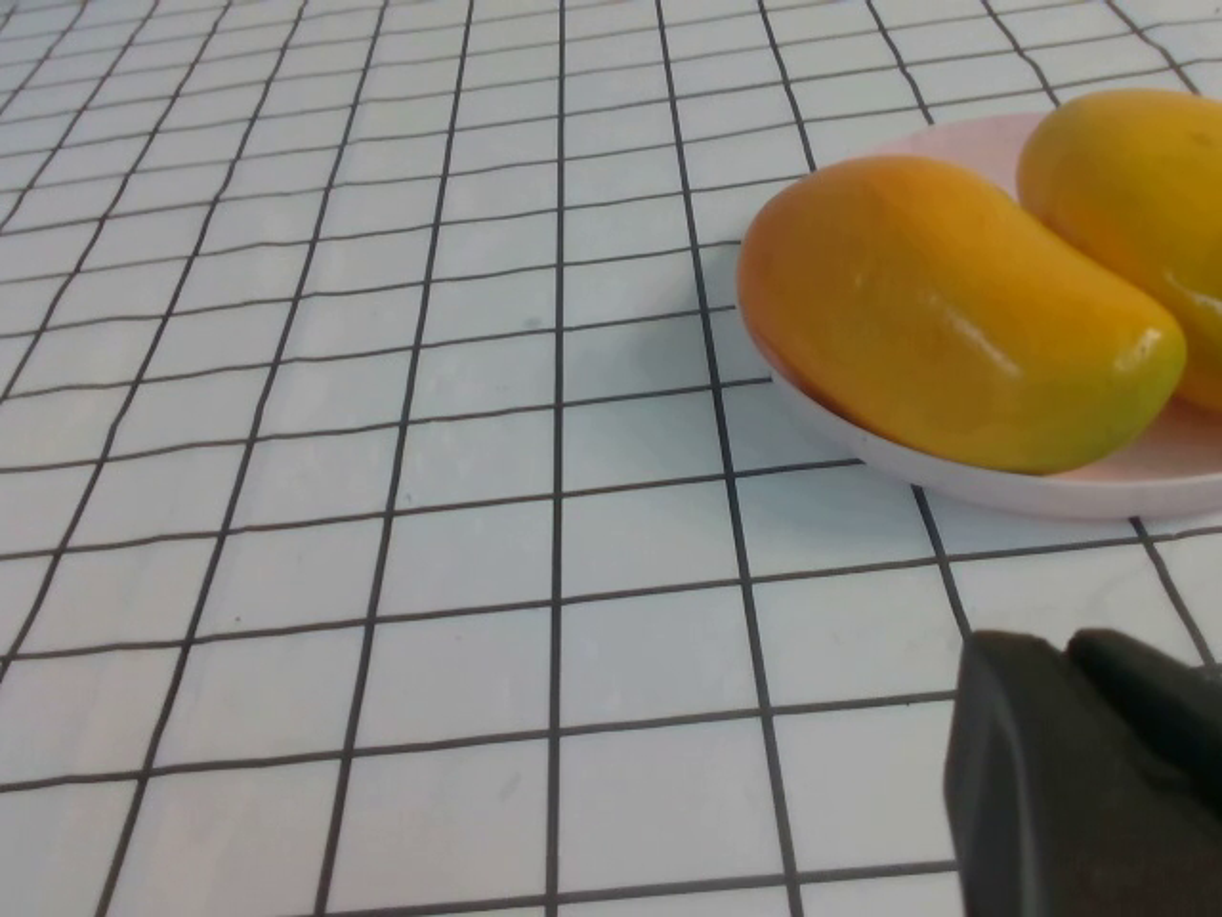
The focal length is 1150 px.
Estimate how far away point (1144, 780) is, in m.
0.084
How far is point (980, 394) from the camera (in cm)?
27.2
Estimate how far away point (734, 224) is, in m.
0.426
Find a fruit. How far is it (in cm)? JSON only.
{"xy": [905, 295], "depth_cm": 28.3}
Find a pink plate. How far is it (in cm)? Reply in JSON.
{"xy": [1165, 476], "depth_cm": 29.5}
